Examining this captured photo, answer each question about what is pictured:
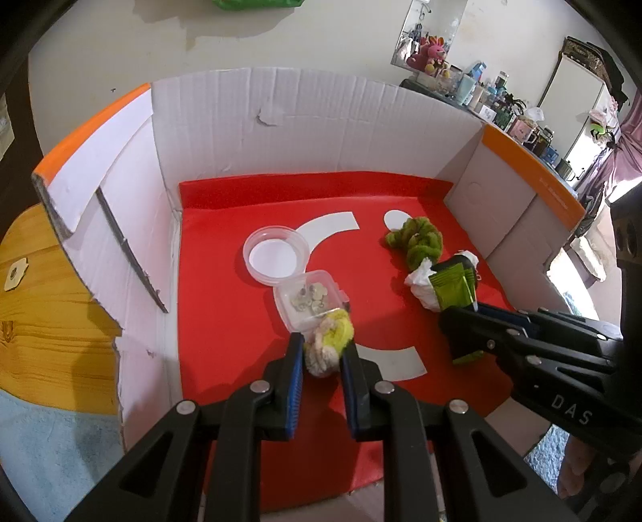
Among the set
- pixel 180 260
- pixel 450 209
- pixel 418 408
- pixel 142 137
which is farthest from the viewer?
pixel 450 209

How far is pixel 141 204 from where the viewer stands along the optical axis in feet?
0.321

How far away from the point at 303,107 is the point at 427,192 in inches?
6.04

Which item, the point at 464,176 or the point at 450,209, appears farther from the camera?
the point at 450,209

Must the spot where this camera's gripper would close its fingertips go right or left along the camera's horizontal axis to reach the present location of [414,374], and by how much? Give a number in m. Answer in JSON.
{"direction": "right", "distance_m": 0.055}

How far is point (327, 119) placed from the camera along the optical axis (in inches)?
5.77

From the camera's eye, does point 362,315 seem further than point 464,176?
No

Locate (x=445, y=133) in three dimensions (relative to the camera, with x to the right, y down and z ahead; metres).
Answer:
(0.110, -0.129, 0.170)

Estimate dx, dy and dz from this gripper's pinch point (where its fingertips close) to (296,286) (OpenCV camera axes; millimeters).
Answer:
(-14, -31, 13)

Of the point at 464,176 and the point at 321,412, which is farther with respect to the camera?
the point at 464,176

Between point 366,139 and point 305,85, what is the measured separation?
6.6 centimetres

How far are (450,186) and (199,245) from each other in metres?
0.243

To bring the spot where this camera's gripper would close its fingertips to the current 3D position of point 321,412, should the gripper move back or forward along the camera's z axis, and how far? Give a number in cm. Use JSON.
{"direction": "back", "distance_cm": 2.1}

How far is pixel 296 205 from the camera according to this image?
191 mm

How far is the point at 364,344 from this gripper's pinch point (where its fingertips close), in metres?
0.026

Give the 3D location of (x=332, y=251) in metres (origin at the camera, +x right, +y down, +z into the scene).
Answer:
(0.007, -0.019, 0.172)

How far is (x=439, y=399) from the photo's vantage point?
0.395ft

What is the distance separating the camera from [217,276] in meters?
0.144

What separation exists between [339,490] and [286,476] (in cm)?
2.6

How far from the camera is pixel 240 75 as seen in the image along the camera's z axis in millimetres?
104

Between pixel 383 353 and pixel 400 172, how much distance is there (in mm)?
158

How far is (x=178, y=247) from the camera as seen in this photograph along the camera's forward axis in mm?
151

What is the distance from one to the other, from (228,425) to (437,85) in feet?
4.197

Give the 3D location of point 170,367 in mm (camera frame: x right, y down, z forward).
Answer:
(-80, 47, 107)

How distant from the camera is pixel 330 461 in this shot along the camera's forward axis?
95 millimetres

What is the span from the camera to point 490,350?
101 mm

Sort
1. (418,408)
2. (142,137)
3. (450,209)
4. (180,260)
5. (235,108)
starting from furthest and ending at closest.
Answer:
(450,209), (180,260), (235,108), (142,137), (418,408)
